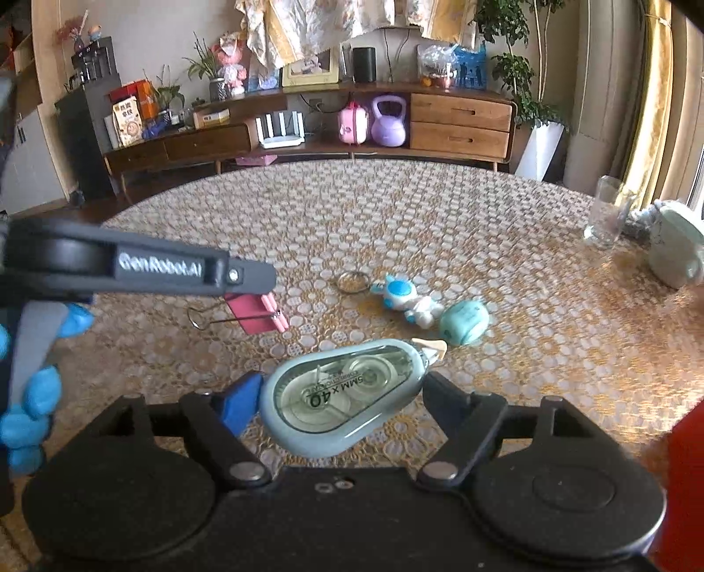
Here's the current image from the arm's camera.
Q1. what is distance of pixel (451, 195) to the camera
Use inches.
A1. 15.7 in

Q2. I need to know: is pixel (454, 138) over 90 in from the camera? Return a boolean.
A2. false

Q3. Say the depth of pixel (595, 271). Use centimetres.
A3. 27.8 cm

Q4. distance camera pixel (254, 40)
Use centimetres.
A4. 129.9 cm

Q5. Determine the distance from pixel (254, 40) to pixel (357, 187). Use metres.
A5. 1.602 m

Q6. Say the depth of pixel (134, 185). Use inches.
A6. 74.4 in

